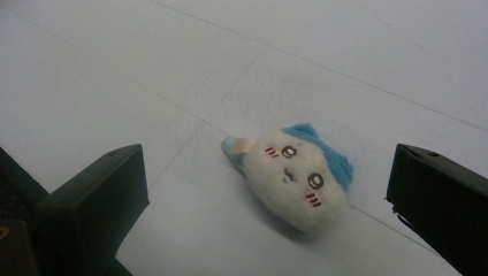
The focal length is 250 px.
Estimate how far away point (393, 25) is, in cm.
22.0
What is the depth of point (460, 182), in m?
0.065
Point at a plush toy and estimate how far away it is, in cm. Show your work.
Pixel: (295, 176)
Opposite edges: (257, 138), (340, 213)
Apparent size = √((340 − 257)² + (213 − 138)²) = 112 px
Actual size ≈ 6.2 cm
Distance = focal length × actual size / apparent size = 250 × 6.2 / 112 = 13.8 cm
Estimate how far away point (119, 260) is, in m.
0.159
